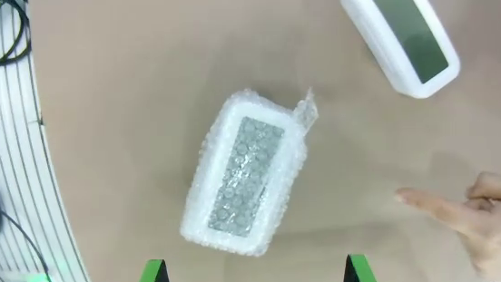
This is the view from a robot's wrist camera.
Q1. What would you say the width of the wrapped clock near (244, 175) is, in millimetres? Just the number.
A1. 90

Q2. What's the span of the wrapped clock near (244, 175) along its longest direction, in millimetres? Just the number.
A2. 145

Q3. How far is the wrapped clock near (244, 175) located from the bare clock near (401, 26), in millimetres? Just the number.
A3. 205

